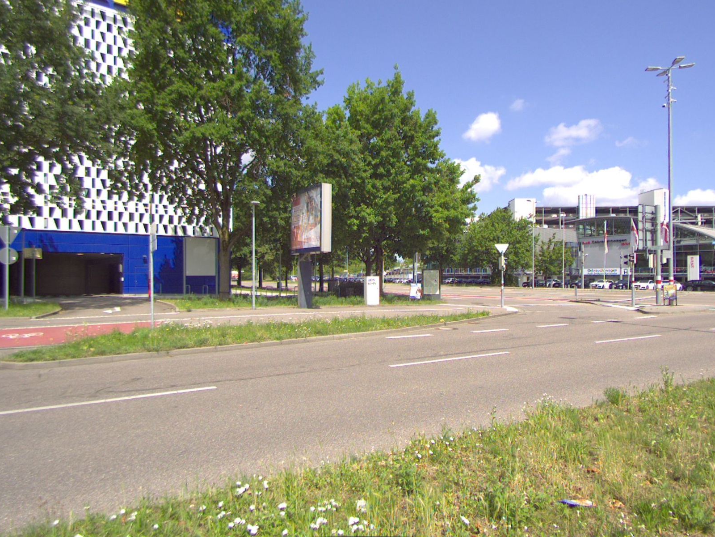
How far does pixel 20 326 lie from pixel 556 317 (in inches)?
701

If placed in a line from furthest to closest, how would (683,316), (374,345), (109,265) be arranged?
(109,265) → (683,316) → (374,345)

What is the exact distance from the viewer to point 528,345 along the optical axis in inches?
380

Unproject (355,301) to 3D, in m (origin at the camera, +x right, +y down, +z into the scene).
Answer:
(-0.09, 1.63, 22.68)

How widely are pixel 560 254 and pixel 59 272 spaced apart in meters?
59.0

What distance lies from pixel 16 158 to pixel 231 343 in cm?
1669

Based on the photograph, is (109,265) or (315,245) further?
(109,265)

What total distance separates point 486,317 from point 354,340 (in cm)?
844

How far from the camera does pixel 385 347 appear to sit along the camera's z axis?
9689 millimetres

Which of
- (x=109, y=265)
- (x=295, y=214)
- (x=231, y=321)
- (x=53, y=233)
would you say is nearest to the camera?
(x=231, y=321)

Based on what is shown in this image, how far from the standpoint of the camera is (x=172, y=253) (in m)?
36.2

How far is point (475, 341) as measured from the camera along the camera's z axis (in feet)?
33.5

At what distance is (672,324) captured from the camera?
46.1ft

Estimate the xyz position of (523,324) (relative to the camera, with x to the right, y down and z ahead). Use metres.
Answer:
(5.45, 1.75, 14.34)

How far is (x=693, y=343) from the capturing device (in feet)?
31.8

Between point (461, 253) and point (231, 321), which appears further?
point (461, 253)

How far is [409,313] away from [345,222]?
1320 centimetres

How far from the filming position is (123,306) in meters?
20.5

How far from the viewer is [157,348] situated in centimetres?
917

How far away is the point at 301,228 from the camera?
2061 cm

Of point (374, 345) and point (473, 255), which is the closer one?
point (374, 345)

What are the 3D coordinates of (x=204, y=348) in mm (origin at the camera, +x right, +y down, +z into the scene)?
(-3349, 1694, 9725)

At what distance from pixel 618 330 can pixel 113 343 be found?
1287 cm
